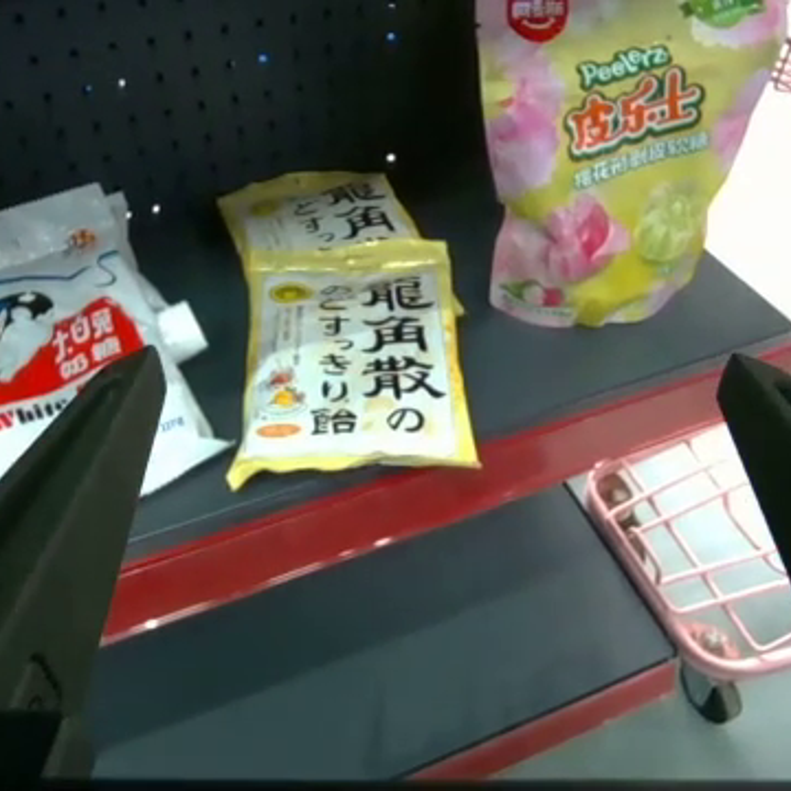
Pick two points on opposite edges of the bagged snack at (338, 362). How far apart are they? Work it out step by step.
Physical span: about 12.0 cm
Endpoints: (247, 371), (455, 352)
Span in the image = sqrt((455 - 247)^2 + (371 - 352)^2) = 209 px
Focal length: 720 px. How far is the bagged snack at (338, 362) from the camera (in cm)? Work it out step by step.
Depth = focal length * physical span / span in the image = 720 * 12.0 / 209 = 41.3 cm
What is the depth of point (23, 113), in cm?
47.0
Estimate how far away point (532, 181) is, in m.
0.410
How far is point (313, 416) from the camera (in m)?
0.386
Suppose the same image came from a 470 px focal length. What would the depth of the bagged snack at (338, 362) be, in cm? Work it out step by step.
Depth = focal length * physical span / span in the image = 470 * 12.0 / 209 = 27.0 cm
